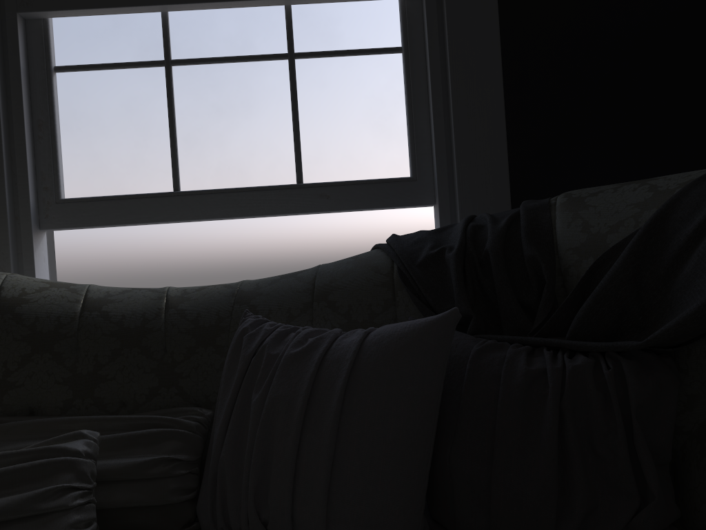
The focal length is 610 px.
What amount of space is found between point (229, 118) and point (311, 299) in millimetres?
914

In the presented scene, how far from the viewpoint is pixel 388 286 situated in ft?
4.94

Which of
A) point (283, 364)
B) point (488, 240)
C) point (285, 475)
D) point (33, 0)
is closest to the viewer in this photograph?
point (285, 475)

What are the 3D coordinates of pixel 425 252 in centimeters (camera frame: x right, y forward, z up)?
(18, 152, 6)

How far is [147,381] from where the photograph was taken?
1.45 m

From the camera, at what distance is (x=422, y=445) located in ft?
3.64

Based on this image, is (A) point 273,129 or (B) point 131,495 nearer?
(B) point 131,495

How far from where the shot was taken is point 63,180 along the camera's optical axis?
2.12m

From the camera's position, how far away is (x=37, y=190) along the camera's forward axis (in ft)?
6.85

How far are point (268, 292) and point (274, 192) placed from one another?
629mm

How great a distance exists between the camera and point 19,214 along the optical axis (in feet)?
6.67

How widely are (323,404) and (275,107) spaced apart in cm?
133

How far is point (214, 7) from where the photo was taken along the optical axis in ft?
6.86

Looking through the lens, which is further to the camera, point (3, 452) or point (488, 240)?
point (488, 240)

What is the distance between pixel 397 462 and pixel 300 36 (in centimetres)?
160

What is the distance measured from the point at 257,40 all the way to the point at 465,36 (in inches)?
28.2

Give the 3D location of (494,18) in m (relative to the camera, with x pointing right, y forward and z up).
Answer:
(0.47, 2.05, 0.86)

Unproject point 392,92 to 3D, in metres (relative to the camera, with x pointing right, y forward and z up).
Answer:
(0.14, 2.15, 0.65)

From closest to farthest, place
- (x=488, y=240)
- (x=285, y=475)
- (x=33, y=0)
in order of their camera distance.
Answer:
(x=285, y=475) < (x=488, y=240) < (x=33, y=0)

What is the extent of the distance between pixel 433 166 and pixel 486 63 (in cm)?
38

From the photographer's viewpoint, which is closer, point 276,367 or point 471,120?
point 276,367

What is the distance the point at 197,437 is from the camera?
52.6 inches

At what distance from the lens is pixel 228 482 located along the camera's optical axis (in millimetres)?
1171
